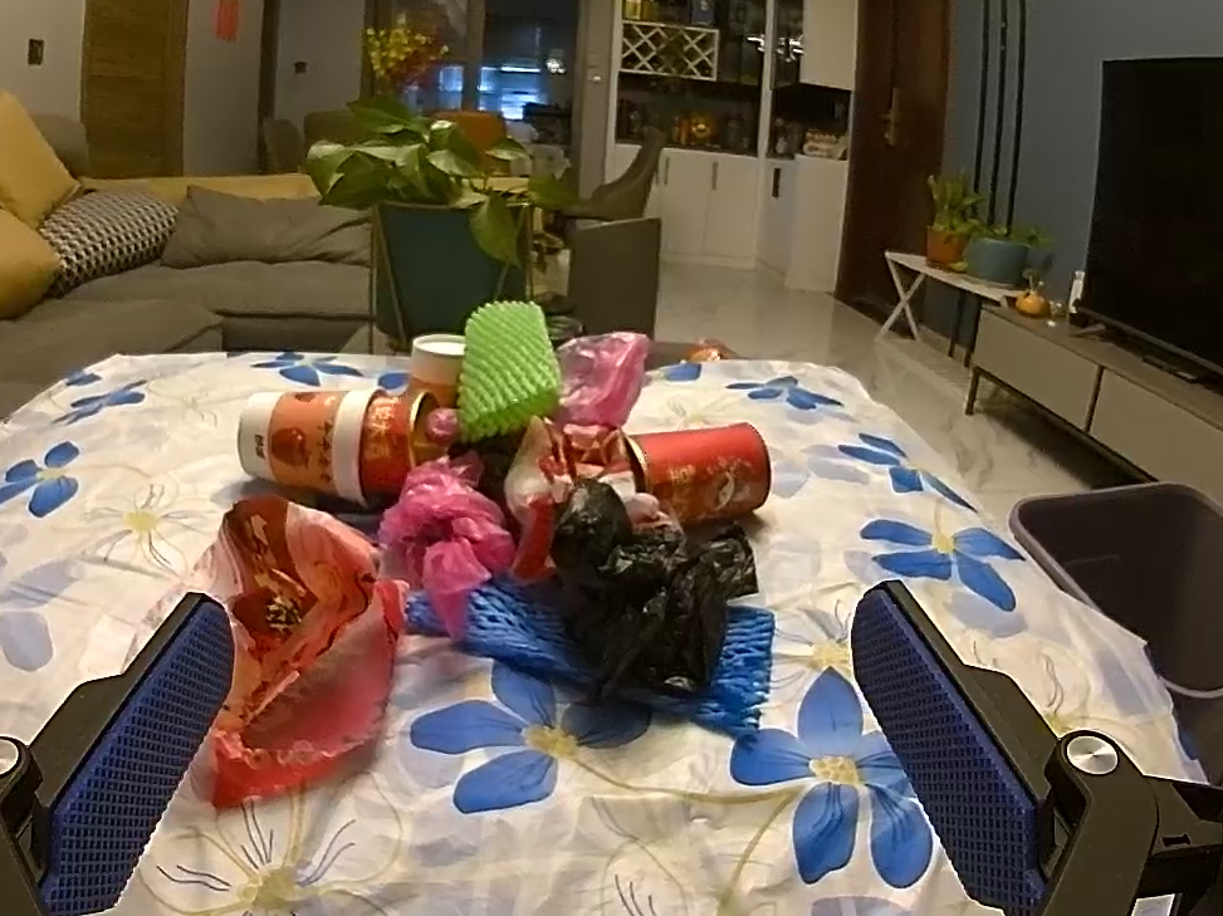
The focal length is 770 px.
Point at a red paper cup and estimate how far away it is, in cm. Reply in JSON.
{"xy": [709, 475], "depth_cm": 40.9}
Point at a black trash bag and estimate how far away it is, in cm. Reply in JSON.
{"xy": [639, 599], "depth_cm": 30.2}
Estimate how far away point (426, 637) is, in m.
0.34
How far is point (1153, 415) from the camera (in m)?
1.44
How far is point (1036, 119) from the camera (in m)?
2.43
